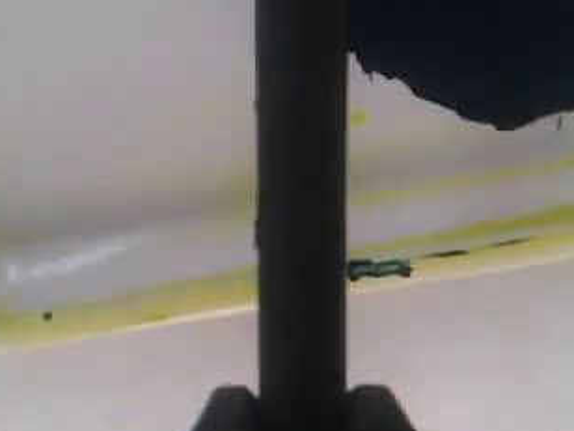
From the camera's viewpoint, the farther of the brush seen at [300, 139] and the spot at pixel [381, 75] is the spot at pixel [381, 75].
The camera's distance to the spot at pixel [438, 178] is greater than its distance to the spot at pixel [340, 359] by 7 cm.
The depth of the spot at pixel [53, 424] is 18 cm.
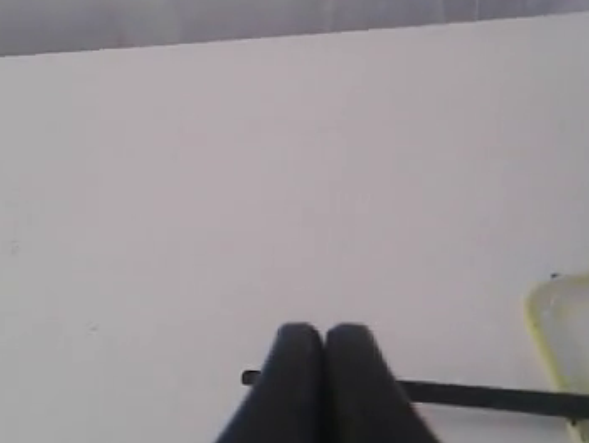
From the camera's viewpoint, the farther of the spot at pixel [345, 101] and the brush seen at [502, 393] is the spot at pixel [345, 101].
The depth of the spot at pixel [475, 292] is 52 cm.
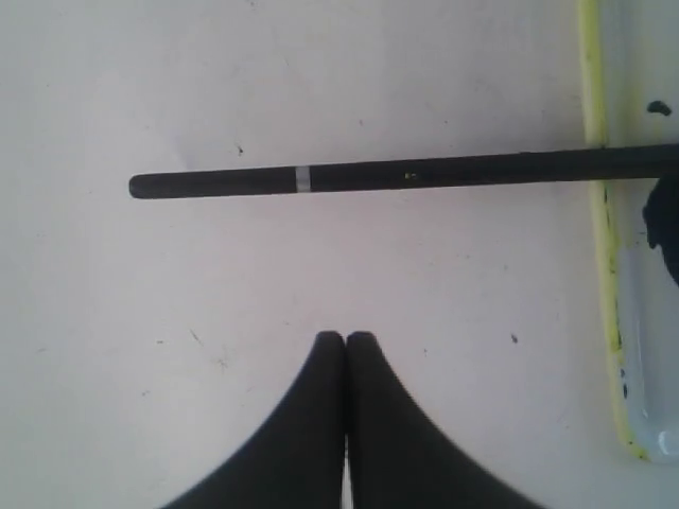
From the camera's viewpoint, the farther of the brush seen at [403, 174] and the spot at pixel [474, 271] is the spot at pixel [474, 271].
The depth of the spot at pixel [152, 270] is 21 cm.
